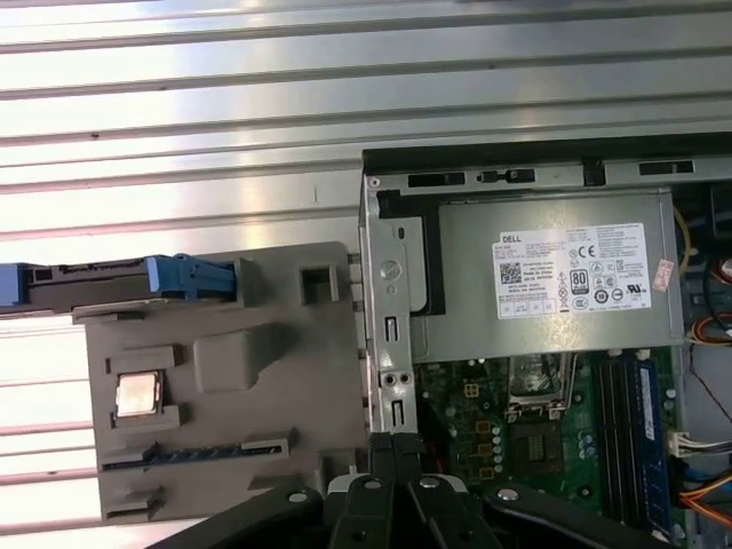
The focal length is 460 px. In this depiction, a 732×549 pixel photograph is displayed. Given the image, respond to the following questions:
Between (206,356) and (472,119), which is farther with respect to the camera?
(472,119)

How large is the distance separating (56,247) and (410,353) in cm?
33.1

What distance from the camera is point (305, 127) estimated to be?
1.261 ft

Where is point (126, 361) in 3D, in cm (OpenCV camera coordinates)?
(-18.7, 6.5, 35.6)

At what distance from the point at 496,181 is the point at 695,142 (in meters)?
0.099

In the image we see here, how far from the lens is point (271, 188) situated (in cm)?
38.1

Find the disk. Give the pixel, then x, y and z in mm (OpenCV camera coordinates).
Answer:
[189,278], at (-92, -1, 240)

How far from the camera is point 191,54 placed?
38.4cm

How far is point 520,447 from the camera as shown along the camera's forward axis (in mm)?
357

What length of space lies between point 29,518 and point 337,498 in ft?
1.289

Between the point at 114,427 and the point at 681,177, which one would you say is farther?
the point at 114,427

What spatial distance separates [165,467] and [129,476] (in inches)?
1.14

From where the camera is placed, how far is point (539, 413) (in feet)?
1.175

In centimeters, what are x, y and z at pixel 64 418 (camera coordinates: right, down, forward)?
(-24.6, 11.4, 37.0)

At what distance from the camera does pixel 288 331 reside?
0.369 meters

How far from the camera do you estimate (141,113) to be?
38.2cm

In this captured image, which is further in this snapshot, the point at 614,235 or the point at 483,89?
the point at 483,89

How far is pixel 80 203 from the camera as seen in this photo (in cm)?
37.8
